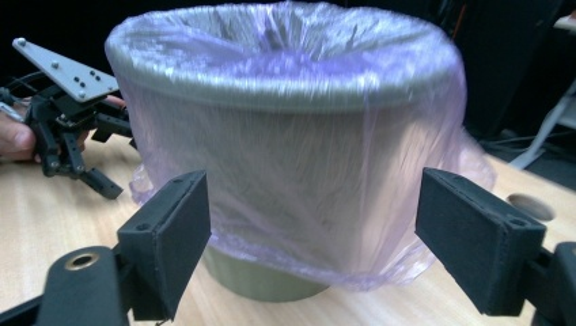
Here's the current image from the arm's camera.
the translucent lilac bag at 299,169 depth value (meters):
0.140
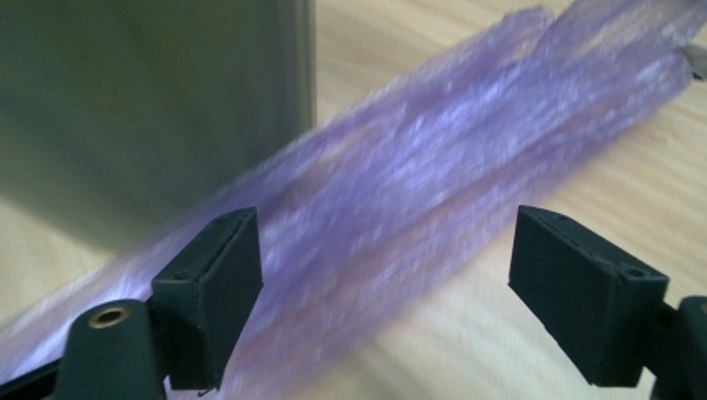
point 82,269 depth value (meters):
0.169
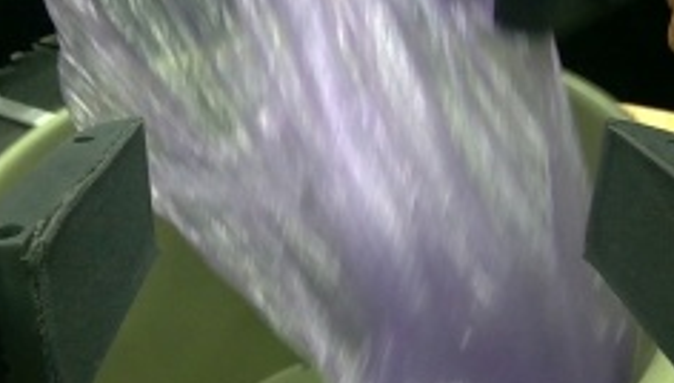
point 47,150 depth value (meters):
0.221
